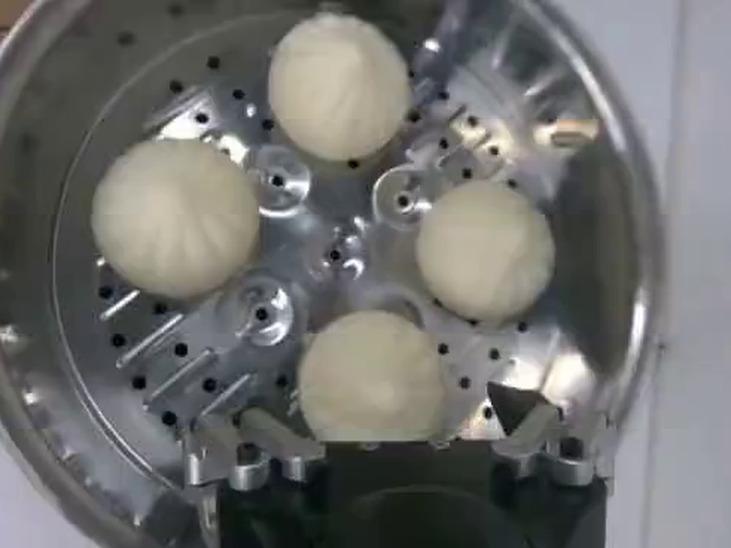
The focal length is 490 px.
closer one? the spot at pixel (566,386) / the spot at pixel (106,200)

spot at pixel (106,200)

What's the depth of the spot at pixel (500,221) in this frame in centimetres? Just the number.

24.1

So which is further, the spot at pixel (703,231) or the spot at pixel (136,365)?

spot at pixel (703,231)

